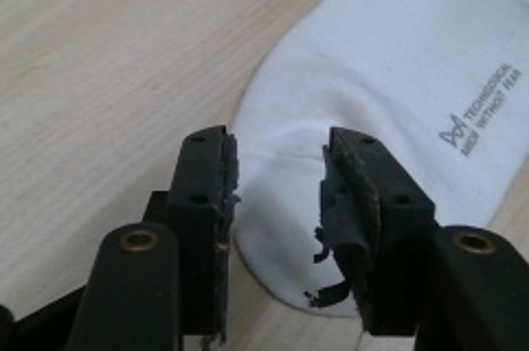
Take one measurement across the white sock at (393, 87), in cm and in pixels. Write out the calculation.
Actual span ~ 8.0 cm
Opposite edges: (305, 17), (509, 180)
Apparent span = sqrt((509 - 305)**2 + (180 - 17)**2) = 261 px
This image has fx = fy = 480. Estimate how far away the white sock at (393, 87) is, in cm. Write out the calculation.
Distance = focal length * actual span / apparent span = 480 * 8.0 / 261 = 14.7 cm
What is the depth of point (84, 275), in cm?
11.3
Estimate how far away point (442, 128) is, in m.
0.146
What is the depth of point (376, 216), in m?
0.074
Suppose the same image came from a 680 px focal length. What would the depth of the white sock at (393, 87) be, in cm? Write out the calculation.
Distance = focal length * actual span / apparent span = 680 * 8.0 / 261 = 20.8 cm
